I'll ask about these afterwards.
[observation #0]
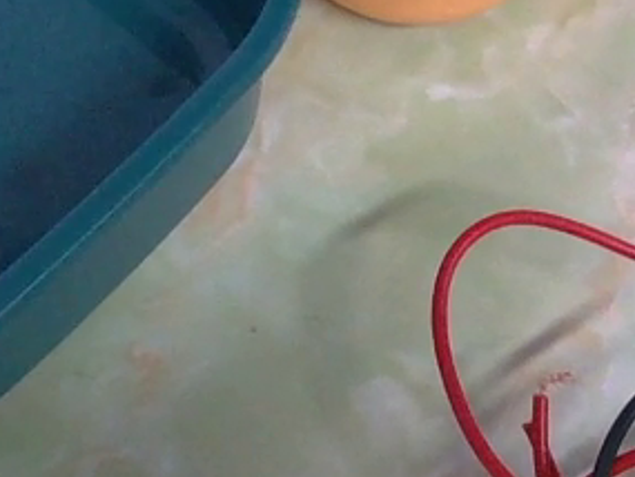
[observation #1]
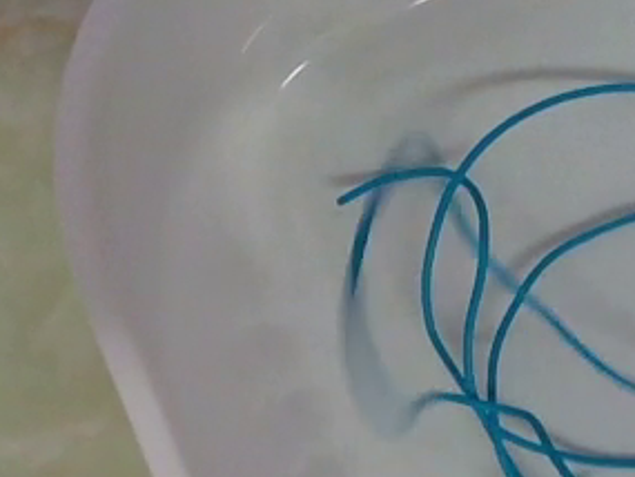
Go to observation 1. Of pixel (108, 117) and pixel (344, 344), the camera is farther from pixel (344, 344).
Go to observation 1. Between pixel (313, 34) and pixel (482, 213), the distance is 5.1 cm.
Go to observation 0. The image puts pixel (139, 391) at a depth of 20.6 cm.
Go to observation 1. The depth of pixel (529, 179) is 18.3 cm.
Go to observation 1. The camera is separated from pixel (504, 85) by 18.2 cm.
